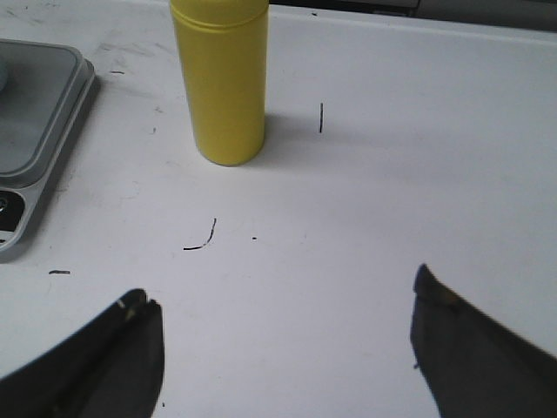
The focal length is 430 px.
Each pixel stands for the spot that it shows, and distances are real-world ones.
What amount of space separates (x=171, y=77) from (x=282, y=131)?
0.130 m

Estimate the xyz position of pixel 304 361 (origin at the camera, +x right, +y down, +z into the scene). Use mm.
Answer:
(20, 113, 299)

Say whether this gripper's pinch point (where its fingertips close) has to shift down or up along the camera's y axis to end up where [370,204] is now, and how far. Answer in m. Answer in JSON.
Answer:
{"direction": "up", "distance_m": 0.027}

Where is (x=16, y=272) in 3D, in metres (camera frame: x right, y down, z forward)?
(-0.193, 0.055, 0.322)

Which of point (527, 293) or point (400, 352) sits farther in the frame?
point (527, 293)

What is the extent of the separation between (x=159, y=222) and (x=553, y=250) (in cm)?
32.5

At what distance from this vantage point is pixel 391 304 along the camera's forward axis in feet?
1.065

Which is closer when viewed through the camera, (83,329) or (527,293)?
(83,329)

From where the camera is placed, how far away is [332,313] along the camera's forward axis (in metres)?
0.319

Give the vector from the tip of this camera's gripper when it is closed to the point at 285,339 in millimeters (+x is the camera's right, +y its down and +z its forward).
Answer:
(4, 68, 191)

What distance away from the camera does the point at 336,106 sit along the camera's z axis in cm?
42.9

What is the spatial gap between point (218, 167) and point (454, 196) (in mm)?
210

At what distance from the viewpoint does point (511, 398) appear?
0.228 ft

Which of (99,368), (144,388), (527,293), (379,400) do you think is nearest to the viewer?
(99,368)

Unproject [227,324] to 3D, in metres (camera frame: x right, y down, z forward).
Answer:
(-0.035, 0.091, 0.311)

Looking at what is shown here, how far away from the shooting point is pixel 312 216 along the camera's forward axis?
362mm

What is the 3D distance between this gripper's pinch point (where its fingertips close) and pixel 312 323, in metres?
0.208

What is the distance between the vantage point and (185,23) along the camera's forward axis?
0.263 meters

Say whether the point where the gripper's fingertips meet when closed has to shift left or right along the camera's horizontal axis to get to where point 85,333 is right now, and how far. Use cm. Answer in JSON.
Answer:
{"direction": "left", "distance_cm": 4.2}

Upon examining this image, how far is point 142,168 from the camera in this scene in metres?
0.377

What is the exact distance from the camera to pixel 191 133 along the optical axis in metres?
0.401

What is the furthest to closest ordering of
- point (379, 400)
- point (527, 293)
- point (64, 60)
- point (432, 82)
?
point (432, 82)
point (64, 60)
point (527, 293)
point (379, 400)

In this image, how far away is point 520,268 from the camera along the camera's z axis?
13.61 inches

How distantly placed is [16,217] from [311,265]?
0.225 m

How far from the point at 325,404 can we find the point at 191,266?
0.451ft

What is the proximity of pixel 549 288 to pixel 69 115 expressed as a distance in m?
0.418

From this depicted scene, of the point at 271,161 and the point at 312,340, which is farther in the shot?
the point at 271,161
